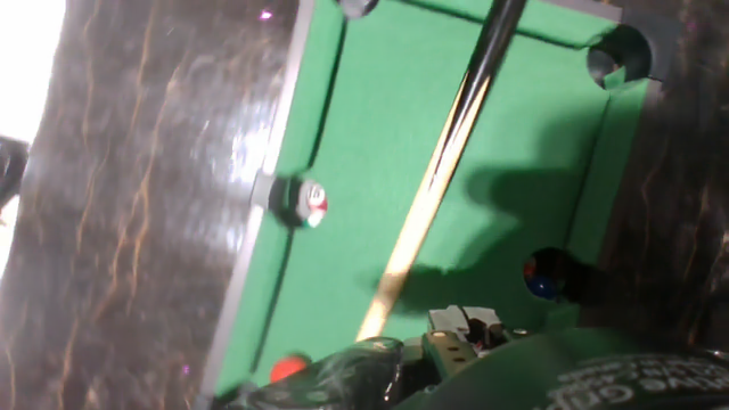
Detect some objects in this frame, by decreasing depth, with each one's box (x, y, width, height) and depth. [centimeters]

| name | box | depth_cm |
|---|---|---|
| dark blue ball | [526, 276, 32, 25] | 34.9 |
| green mini pool table | [203, 0, 462, 394] | 34.3 |
| orange ball | [270, 355, 41, 28] | 34.3 |
| wooden cue stick | [357, 0, 169, 341] | 30.4 |

